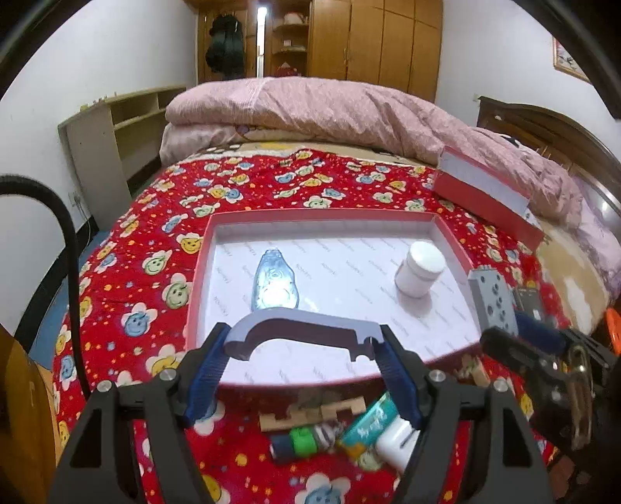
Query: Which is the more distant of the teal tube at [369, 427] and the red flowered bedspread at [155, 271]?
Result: the red flowered bedspread
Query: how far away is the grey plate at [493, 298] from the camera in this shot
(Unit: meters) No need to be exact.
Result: around 0.12m
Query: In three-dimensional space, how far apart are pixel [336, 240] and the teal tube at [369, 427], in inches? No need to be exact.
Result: around 8in
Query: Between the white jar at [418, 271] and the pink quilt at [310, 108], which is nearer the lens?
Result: the white jar
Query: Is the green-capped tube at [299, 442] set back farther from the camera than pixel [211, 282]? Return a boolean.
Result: false
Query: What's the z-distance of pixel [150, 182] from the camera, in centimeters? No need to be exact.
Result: around 160cm
